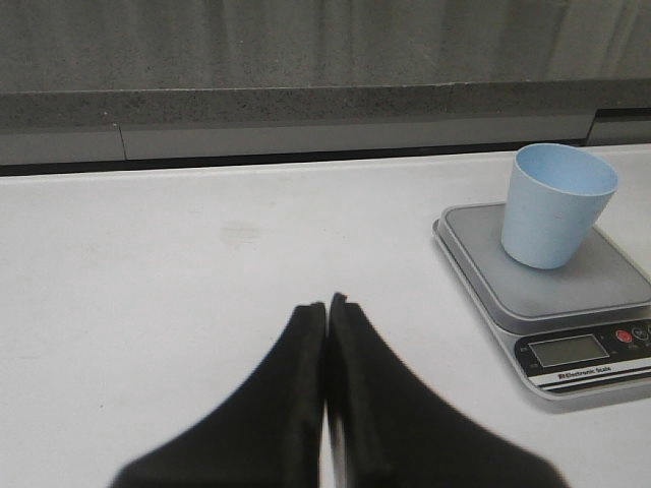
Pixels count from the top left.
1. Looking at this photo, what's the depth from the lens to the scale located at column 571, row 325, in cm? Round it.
The camera is 38 centimeters from the scale located at column 571, row 325.
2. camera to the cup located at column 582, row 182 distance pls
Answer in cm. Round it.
40 centimeters.
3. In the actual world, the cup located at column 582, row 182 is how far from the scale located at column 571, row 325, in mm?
The distance is about 114 millimeters.
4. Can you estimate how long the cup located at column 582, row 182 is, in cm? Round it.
Estimated 10 centimeters.
